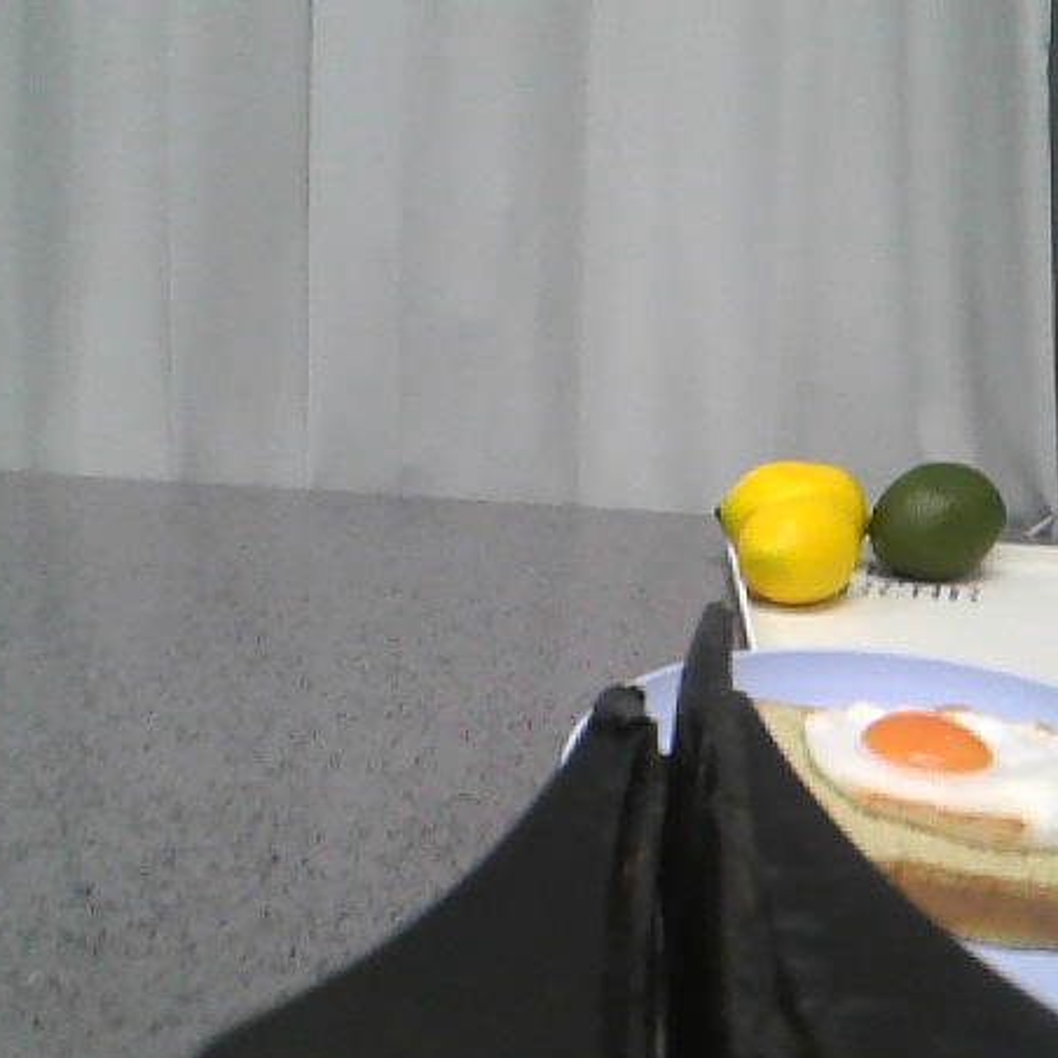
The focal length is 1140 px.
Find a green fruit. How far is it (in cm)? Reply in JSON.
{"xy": [942, 516], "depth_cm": 64.8}
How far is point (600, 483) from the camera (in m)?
0.803
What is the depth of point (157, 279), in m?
0.751
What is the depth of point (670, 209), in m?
0.758
